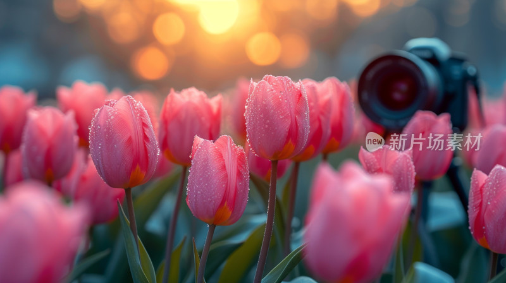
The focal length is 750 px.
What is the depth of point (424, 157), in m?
0.636
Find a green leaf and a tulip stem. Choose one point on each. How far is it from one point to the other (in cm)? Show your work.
Green leaf: pixel (277, 211), depth ≈ 62.1 cm
Tulip stem: pixel (291, 206), depth ≈ 62.9 cm
Gap across the image ≈ 1.2 cm
Depth gap = 62.9 - 62.1 = 0.8 cm
Total distance = √(gap across the image² + depth gap²) = √(1.2² + 0.8²) = 1.4 cm
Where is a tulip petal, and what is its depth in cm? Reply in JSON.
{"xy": [206, 181], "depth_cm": 50.8}
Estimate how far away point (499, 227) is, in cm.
51.5
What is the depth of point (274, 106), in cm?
51.6
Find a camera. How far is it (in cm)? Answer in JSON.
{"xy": [417, 83], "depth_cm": 79.3}
